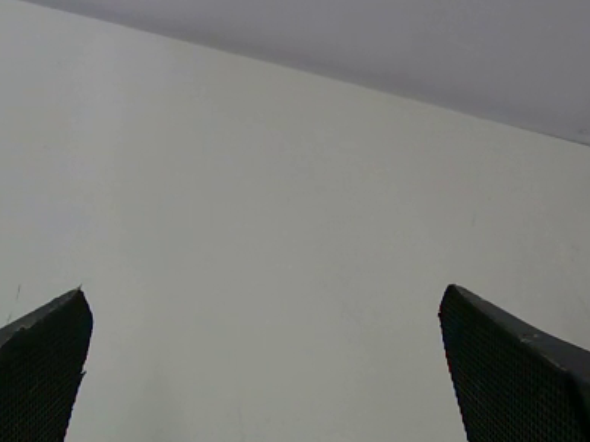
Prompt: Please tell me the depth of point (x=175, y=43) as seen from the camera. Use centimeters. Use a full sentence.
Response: From the viewpoint of this photo, point (x=175, y=43) is 68.1 cm away.

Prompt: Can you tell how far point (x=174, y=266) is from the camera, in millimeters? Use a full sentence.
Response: Looking through the camera, point (x=174, y=266) is about 479 mm away.

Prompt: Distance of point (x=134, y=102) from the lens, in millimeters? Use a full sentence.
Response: The z-distance from the camera to point (x=134, y=102) is 589 mm.

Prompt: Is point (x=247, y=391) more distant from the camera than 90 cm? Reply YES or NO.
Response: NO

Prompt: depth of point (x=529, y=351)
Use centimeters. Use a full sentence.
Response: The distance from the camera to point (x=529, y=351) is 9.9 cm.

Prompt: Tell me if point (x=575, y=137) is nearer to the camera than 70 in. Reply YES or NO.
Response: YES

